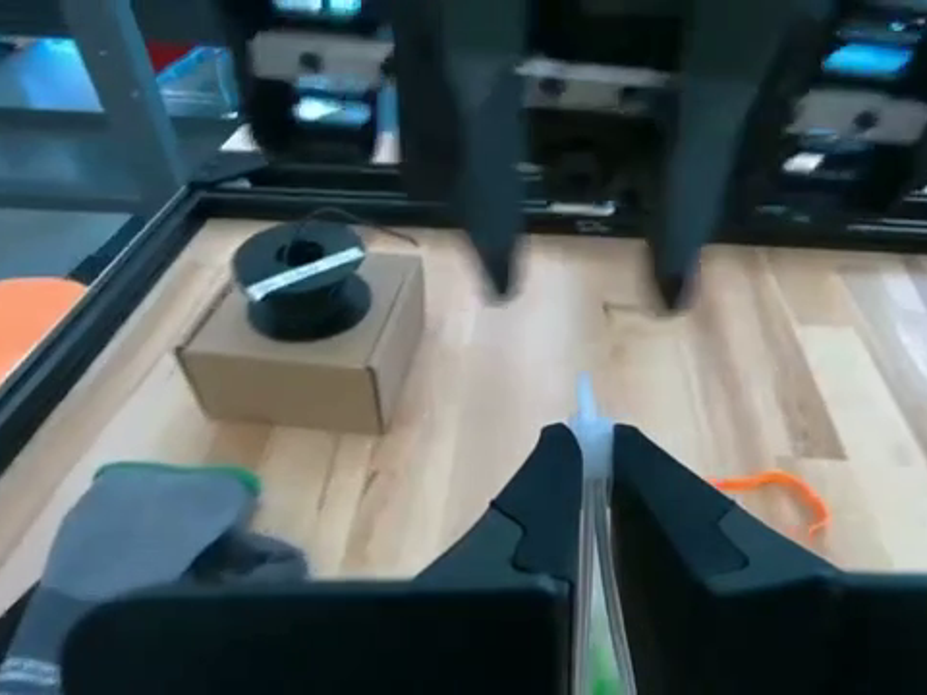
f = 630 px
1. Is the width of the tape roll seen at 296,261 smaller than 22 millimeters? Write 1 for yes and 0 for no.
0
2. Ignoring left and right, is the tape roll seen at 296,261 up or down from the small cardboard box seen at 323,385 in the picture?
Up
